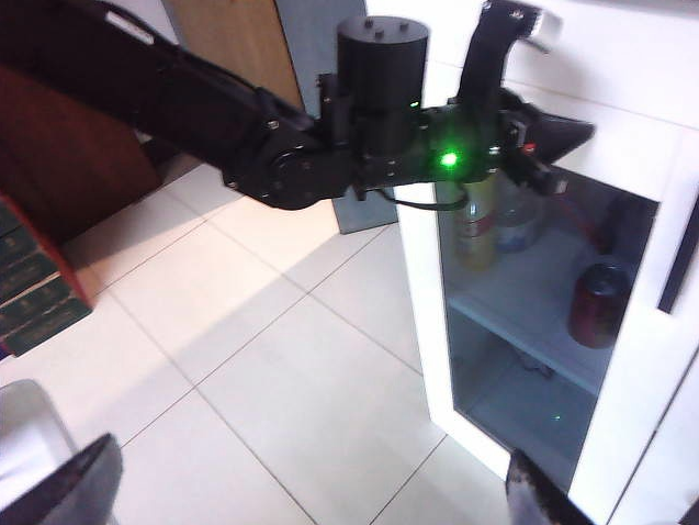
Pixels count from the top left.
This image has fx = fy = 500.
Is it the spot at (190,175) or the yellow bottle located at (475,224) that's closer to the camera? The yellow bottle located at (475,224).
Distance, the spot at (502,196) to the yellow bottle located at (475,224)? 5.7 centimeters.
Checking: how far is the spot at (120,312) from my camera right now? 160.1 centimeters.
How far into the scene is the spot at (629,471), counting from the camera? 69.3 centimeters.
Is the spot at (320,492) more than 180 centimeters from where the picture was taken? No.
camera to the spot at (502,196) distance pls 72.0 centimeters.
Does the camera see the spot at (27,223) at a greater distance than the spot at (577,477)? Yes.
Between the spot at (120,312) and the spot at (190,175), what's the distance? 73.4 centimeters.
